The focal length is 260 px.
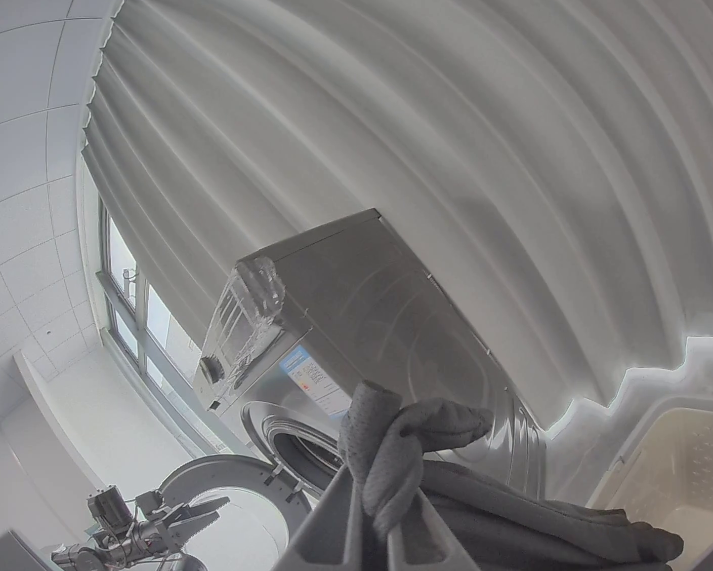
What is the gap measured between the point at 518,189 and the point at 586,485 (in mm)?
733

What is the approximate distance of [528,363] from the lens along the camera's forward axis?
0.602 metres

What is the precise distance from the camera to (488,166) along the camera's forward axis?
0.507 metres

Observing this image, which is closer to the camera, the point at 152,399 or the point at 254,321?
the point at 254,321

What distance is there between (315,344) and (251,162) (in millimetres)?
704

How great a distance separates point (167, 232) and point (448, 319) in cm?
121.9

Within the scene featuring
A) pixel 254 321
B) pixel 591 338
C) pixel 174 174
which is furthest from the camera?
pixel 174 174

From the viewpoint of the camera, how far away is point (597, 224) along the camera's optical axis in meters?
0.449

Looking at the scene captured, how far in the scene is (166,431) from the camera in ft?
9.338

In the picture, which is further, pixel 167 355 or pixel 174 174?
pixel 167 355

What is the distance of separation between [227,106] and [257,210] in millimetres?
371

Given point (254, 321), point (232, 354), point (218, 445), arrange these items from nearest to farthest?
1. point (254, 321)
2. point (232, 354)
3. point (218, 445)

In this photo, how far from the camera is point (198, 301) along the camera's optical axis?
113.9 cm

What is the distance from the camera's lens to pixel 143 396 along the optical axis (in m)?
2.892

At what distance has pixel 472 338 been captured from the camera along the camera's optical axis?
0.583 meters

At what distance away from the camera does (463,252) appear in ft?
2.008

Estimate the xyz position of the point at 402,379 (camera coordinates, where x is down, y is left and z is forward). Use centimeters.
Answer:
(13.6, -6.6, 36.2)

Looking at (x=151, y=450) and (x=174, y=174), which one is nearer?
(x=174, y=174)

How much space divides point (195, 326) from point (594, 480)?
166.0cm

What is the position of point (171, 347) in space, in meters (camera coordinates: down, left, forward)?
(0.571, 1.888, 2.305)

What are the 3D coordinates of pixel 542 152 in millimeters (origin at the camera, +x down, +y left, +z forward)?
(-303, -394, 469)

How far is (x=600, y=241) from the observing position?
18.18 inches

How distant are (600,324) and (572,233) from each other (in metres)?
0.248
